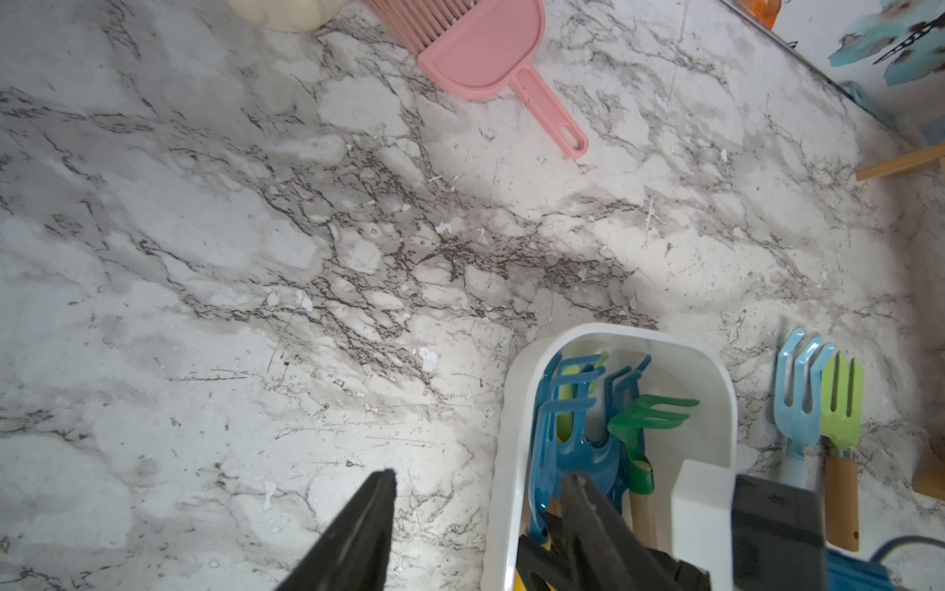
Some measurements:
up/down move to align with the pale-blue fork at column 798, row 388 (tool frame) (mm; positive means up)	-141
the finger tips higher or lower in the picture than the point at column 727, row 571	higher
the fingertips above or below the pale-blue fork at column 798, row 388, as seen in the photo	below
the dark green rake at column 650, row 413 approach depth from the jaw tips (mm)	115
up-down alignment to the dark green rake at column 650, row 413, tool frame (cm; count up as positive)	-8.7
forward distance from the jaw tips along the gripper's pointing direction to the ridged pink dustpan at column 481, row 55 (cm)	23.9
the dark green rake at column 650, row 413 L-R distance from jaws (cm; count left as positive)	-12.5
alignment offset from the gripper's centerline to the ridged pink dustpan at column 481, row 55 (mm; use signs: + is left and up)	[-4, 130]
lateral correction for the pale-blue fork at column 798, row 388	right
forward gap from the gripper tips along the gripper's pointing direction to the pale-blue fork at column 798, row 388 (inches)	7.9
